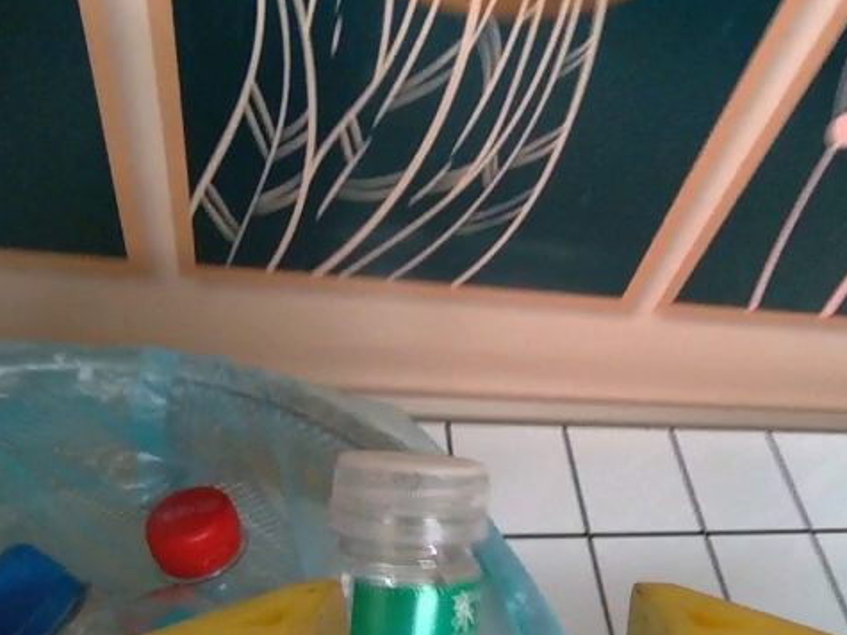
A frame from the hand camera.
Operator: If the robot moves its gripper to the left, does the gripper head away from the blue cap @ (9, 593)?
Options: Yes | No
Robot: No
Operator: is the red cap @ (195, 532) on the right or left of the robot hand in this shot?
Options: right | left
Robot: left
